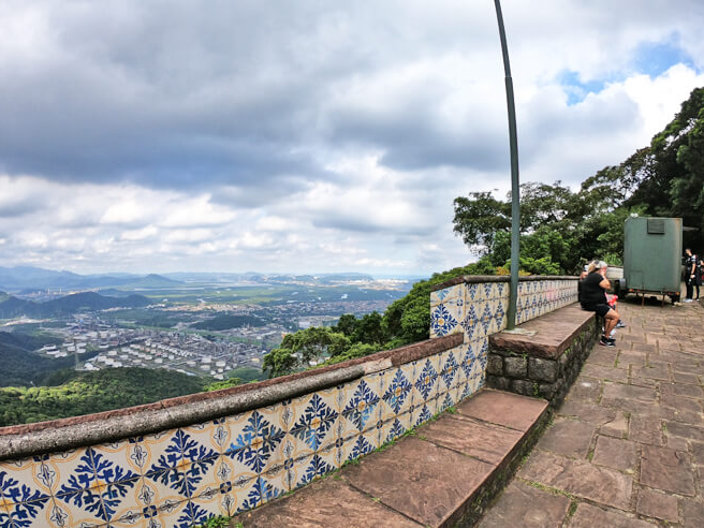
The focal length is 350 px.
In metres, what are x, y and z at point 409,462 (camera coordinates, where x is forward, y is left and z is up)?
(2.12, -0.34, -1.19)

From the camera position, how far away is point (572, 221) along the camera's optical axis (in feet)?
75.1

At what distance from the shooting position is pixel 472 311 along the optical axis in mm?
3133

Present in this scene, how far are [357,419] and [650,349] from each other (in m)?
6.07

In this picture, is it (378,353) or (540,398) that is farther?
(540,398)

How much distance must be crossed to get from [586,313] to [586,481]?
4.11m

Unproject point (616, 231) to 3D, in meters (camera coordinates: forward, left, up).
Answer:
(20.65, -15.40, 1.89)

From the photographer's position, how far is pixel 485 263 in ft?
48.7

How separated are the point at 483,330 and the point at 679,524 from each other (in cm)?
171

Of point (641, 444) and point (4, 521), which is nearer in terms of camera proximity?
point (4, 521)

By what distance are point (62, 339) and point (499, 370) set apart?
91.9 m

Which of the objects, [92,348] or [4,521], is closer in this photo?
[4,521]

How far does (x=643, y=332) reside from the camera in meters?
7.09

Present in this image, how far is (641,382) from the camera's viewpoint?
4.23 meters

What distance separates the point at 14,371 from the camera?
45841 millimetres

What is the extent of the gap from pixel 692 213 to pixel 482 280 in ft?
97.4

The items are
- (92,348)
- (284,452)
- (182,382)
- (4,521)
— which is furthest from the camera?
(92,348)

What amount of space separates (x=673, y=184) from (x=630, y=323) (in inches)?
883

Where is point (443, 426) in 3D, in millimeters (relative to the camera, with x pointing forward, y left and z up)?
(2609, -674, -1199)

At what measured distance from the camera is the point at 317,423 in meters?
1.88

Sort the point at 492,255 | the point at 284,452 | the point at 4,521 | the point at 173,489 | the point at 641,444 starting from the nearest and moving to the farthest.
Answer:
the point at 4,521, the point at 173,489, the point at 284,452, the point at 641,444, the point at 492,255

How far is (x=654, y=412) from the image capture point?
3424 millimetres

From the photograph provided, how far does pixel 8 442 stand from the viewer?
3.79 ft
